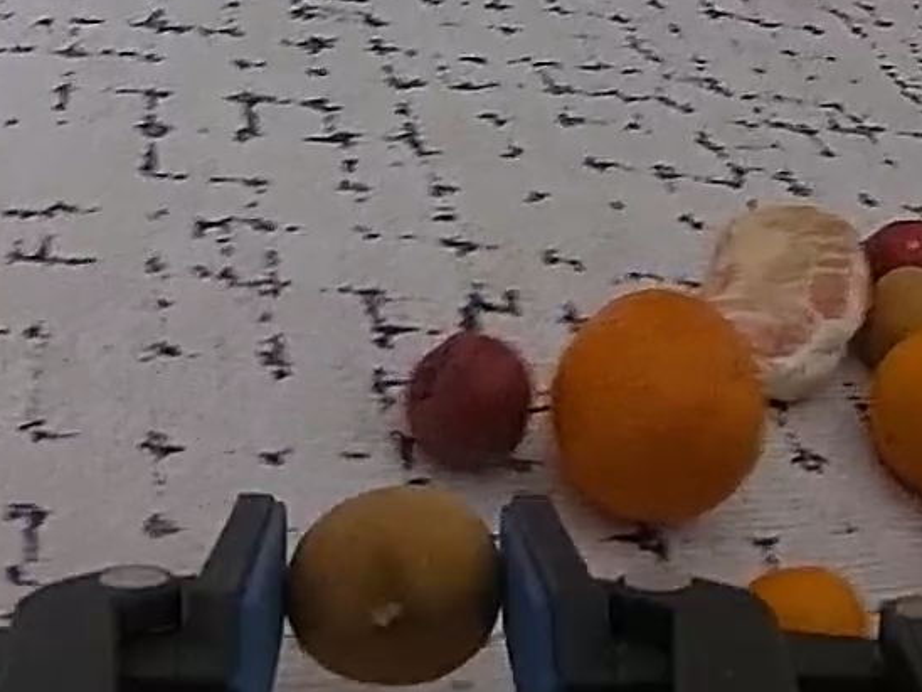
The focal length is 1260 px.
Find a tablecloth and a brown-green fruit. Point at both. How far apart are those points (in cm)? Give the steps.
Tablecloth: at (74, 152), depth ≈ 28.0 cm
Brown-green fruit: at (391, 586), depth ≈ 12.8 cm
Gap across the image ≈ 9.2 cm
Depth gap = 28.0 − 12.8 = 15.2 cm
Distance = √(gap across the image² + depth gap²) = √(9.2² + 15.2²) = 17.8 cm
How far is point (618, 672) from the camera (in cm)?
9.8
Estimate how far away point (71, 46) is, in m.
0.326
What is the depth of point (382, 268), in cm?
26.5
